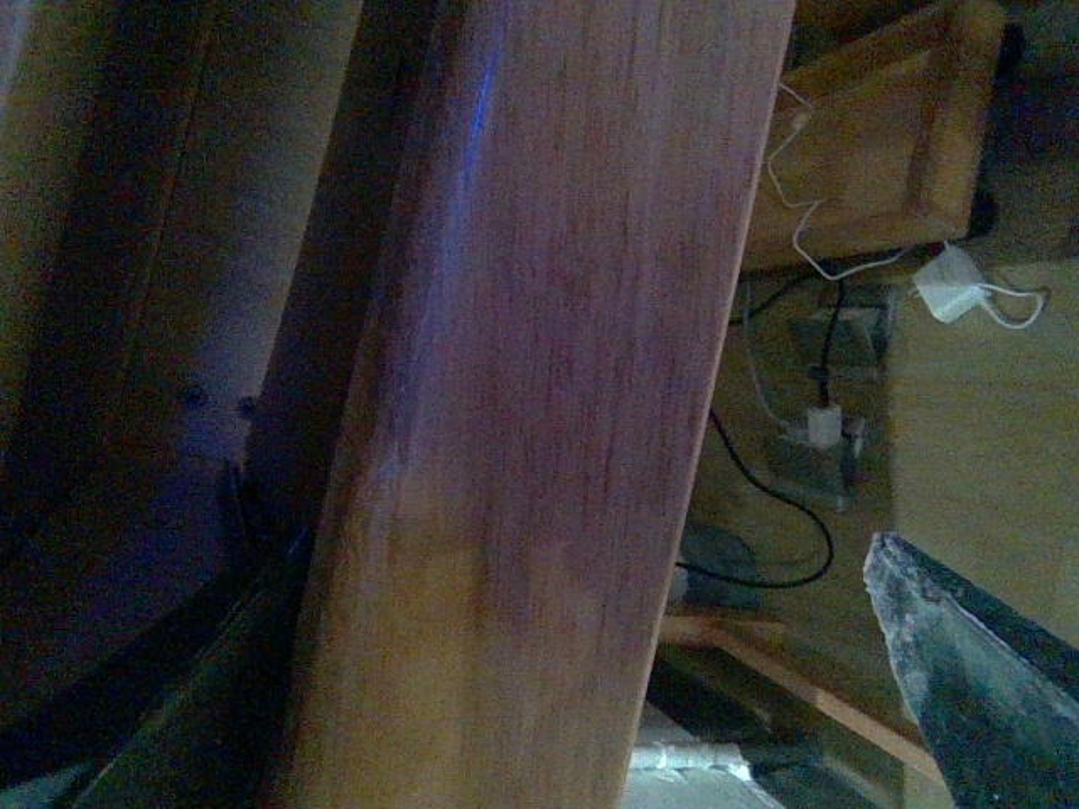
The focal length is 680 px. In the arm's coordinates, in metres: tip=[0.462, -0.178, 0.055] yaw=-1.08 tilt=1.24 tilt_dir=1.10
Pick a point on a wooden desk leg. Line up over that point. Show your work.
Wooden desk leg: pixel (523, 405)
Going straight down, the gripper lands: right of the image
Gap right in the image ≈ 0.022 m (measured parallel to the ground, though from here the point appears left of the landing spot)
Gap up in the image ≈ 0.011 m
Image right, in the arm's axes = (cos(yaw), sin(yaw)) = (cos(-1.08), sin(-1.08)) = (0.471, -0.882)
Image up, in the arm's axes = (-sin(yaw), cos(yaw)) = (0.882, 0.471)
Move = gap right * image right + gap up * image up = 0.022 * (0.471, -0.882) + 0.011 * (0.882, 0.471) = (0.020, -0.014) m
New position = tip + move = (0.462, -0.178) + (0.020, -0.014) = (0.482, -0.192) m
Length of the move = sqrt(0.020^2 + (-0.014)^2) = 0.024 m
Lined up before moving (within 0.02 m)? 0.024 >= 0.02, so no
